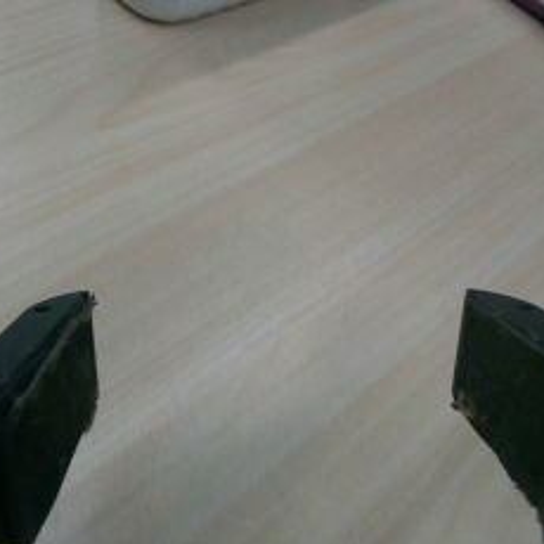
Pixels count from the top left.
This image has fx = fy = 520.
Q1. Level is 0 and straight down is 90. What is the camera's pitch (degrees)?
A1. 53

